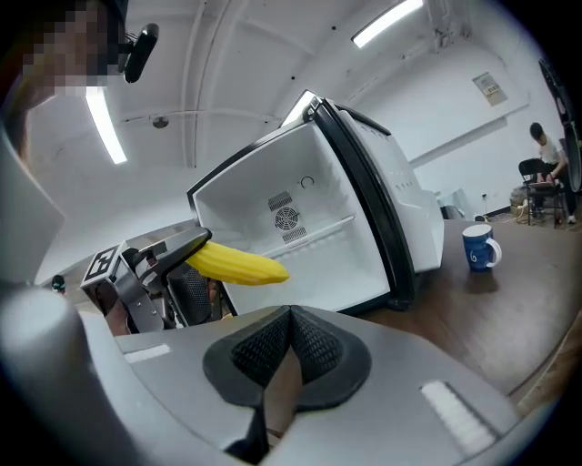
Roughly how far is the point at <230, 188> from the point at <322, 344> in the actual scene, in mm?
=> Approximately 445 mm
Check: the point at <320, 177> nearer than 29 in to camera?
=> Yes
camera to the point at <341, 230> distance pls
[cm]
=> Approximately 45.9 cm
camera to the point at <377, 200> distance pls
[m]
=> Approximately 0.211 m
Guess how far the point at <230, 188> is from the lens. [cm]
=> Approximately 39.9 cm
